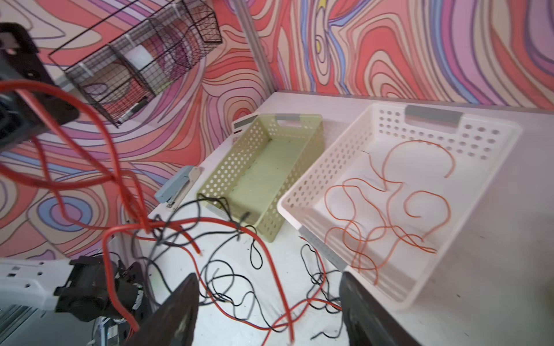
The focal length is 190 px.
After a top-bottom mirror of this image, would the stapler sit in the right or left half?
Left

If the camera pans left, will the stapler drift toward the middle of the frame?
Yes

